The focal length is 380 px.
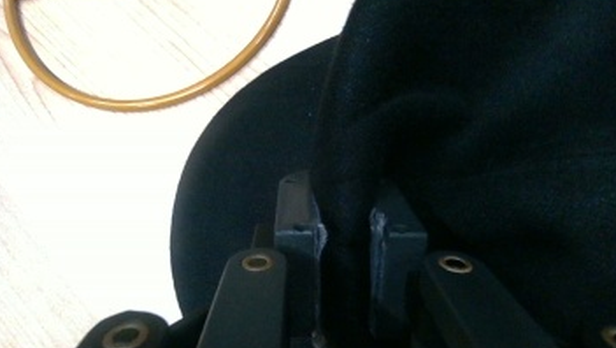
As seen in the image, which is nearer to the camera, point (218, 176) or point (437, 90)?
point (437, 90)

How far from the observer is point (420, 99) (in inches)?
4.46

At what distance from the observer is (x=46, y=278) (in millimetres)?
175

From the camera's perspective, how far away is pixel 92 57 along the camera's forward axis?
0.20m

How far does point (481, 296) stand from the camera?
6.4 centimetres

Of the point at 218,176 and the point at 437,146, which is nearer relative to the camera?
the point at 437,146

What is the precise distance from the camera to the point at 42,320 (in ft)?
0.56

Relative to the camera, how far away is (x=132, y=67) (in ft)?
0.63

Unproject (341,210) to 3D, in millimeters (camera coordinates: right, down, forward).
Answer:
(8, 9, 91)

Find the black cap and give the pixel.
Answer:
[520,109]

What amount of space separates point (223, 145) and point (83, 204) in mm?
79

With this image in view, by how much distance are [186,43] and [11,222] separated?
12.5cm

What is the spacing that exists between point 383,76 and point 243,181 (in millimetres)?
86

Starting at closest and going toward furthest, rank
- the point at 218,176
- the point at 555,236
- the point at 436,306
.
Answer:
the point at 436,306
the point at 555,236
the point at 218,176

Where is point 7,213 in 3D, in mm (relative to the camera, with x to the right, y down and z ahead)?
(-150, 20, 184)

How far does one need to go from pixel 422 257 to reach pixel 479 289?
0.047ft

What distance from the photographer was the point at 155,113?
0.19 meters

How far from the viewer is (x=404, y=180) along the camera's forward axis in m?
0.14
